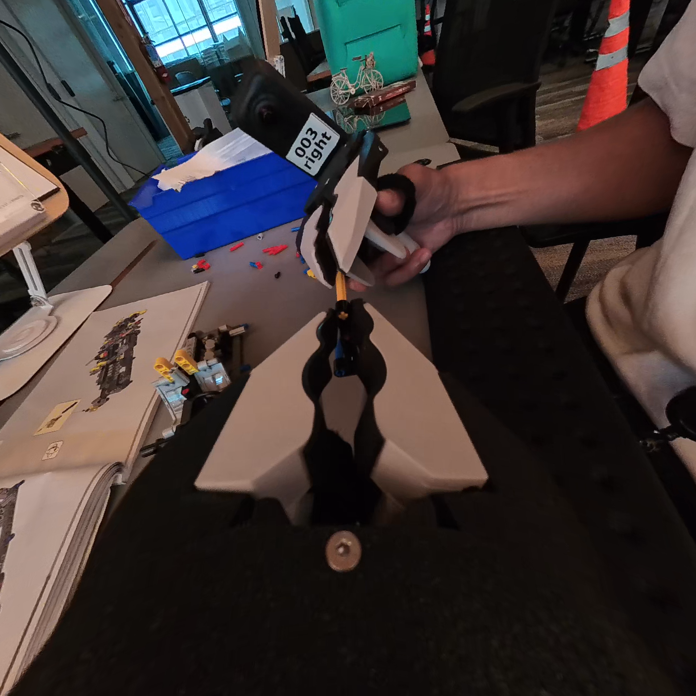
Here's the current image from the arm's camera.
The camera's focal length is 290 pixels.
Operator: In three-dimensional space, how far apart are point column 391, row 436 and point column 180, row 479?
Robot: 49 mm
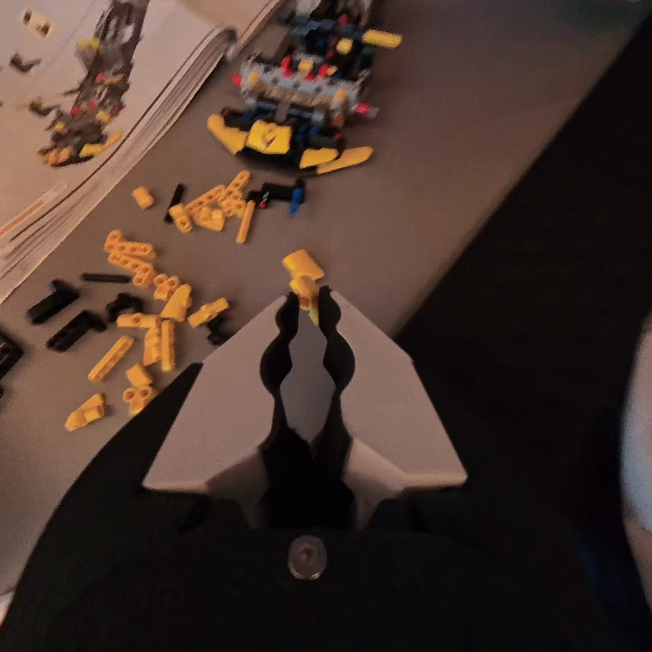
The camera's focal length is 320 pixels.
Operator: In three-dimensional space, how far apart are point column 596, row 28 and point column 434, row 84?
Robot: 147 mm
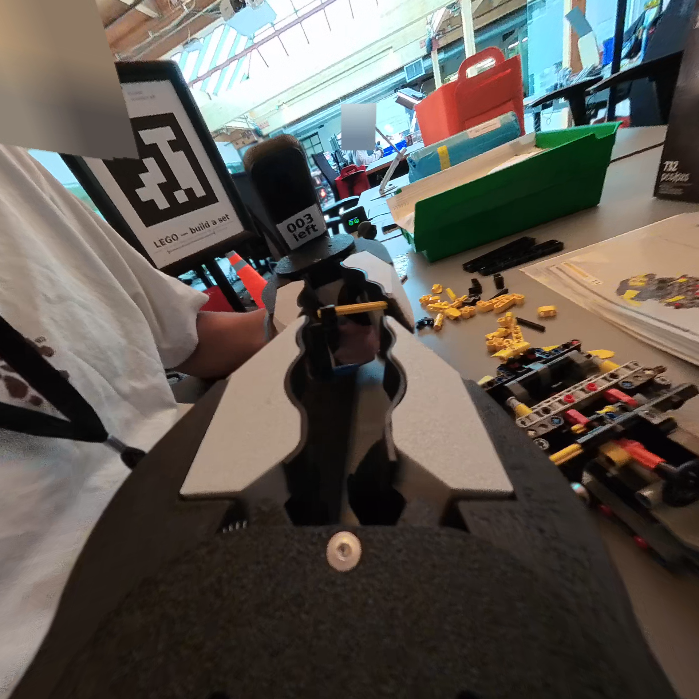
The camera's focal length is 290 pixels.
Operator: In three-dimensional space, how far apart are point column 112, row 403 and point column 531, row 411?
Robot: 326 mm
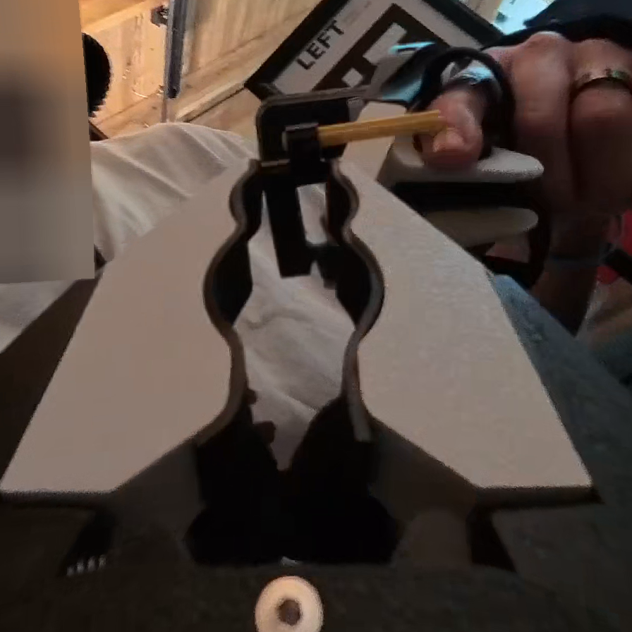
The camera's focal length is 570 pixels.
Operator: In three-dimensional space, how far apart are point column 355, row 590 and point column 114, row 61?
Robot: 4256 mm
